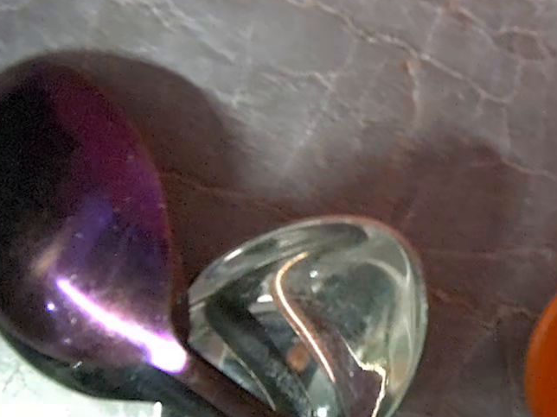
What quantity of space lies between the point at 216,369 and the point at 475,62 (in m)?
0.071

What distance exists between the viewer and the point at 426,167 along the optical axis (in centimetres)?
11.1

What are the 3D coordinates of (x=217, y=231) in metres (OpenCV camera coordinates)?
(-0.011, 0.004, 0.118)

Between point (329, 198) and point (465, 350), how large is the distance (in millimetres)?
40

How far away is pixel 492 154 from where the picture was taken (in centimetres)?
11.0

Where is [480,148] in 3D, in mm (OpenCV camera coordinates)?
(40, -11, 110)

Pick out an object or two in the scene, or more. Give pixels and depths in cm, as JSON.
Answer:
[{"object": "purple spoon", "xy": [62, 217], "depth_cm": 10.4}]

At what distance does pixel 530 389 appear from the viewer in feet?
0.340

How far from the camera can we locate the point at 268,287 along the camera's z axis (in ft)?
0.335

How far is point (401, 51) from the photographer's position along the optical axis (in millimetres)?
110

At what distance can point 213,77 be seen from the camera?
0.379 ft

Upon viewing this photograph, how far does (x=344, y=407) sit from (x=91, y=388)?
42 mm

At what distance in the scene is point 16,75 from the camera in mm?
113

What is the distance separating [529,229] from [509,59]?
32mm

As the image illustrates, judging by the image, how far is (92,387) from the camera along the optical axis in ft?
0.343
